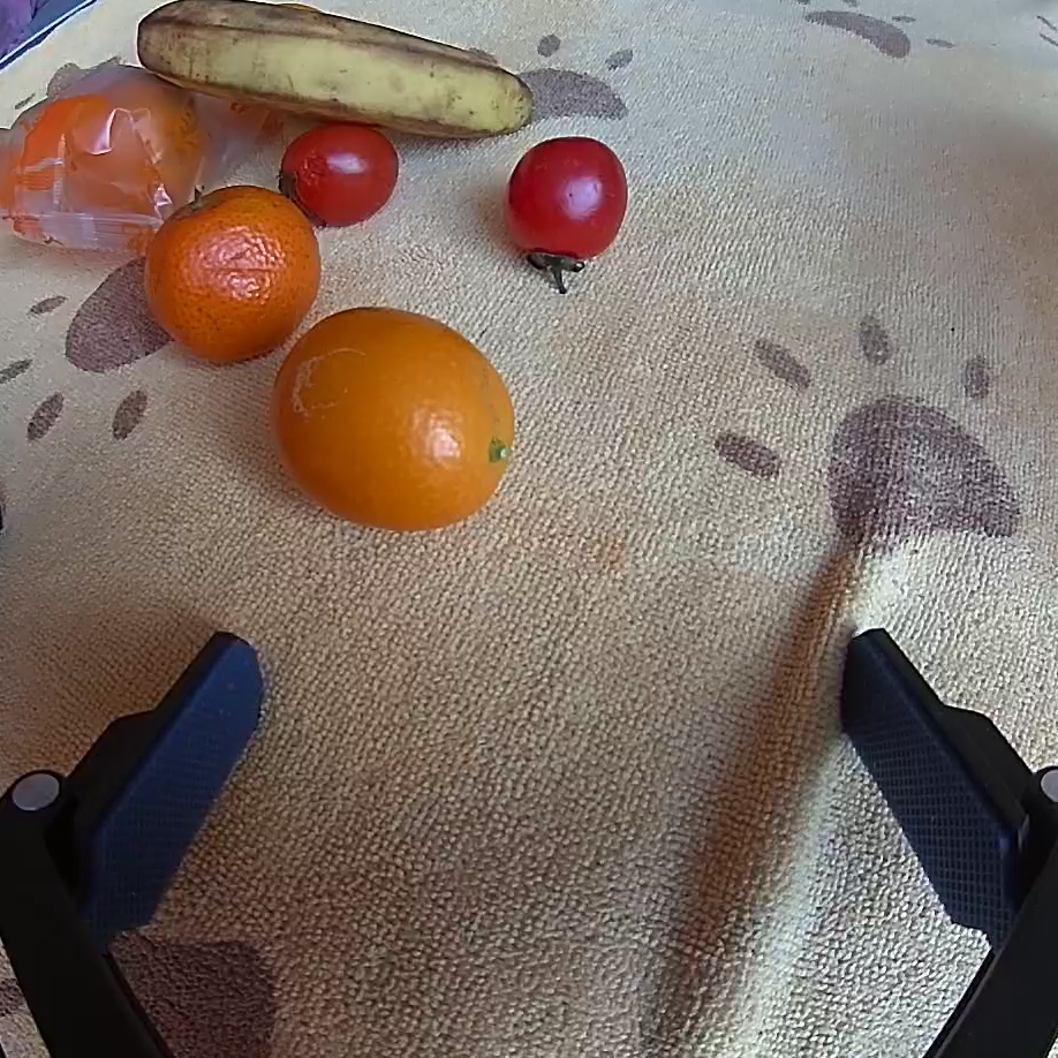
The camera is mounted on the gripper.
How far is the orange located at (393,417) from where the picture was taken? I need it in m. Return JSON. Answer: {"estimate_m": 0.10}
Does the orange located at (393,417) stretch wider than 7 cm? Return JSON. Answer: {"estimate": false}
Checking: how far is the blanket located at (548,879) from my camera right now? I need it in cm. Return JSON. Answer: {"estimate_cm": 9}
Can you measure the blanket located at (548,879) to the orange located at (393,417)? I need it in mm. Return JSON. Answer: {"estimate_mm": 72}
